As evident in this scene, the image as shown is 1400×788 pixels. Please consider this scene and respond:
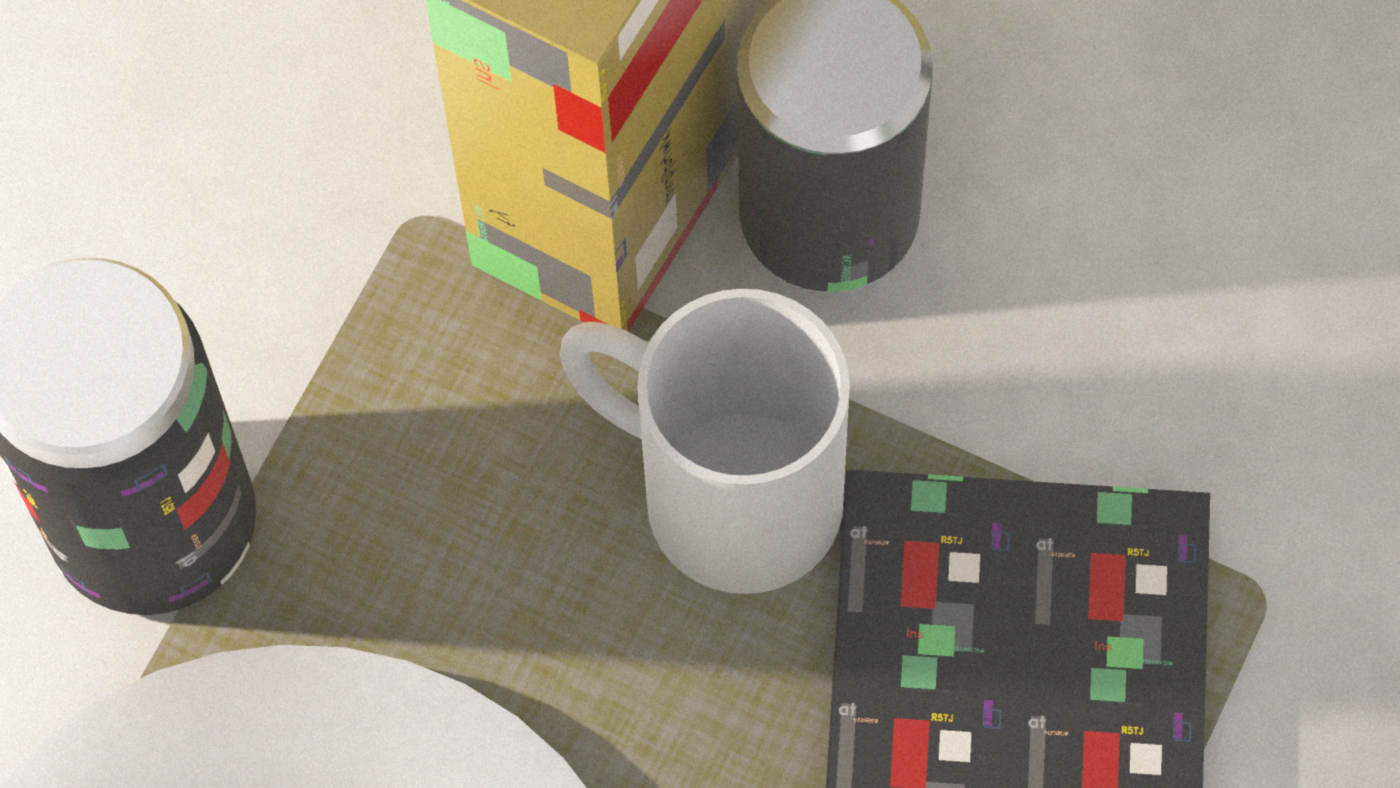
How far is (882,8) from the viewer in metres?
1.257

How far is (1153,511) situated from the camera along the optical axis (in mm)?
1304

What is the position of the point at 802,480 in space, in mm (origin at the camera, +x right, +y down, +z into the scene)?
(34, 28, 1220)

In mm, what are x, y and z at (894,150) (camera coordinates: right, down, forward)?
(66, -82, 1254)

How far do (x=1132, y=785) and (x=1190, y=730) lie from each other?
28 millimetres

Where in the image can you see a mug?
[731, 418]

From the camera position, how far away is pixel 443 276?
4.442ft

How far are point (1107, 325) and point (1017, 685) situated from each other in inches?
5.73

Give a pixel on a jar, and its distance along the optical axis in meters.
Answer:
(120, 437), 1.168 meters

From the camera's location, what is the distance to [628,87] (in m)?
1.188

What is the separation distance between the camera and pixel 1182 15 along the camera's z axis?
1392 millimetres

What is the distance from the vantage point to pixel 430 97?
1.384m

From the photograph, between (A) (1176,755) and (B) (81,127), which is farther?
(B) (81,127)

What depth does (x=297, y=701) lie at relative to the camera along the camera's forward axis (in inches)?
50.39

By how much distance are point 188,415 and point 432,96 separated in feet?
0.774

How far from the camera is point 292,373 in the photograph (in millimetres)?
1342

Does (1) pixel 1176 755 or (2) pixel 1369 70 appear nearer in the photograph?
(1) pixel 1176 755

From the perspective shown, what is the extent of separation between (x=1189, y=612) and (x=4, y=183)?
1.513 feet
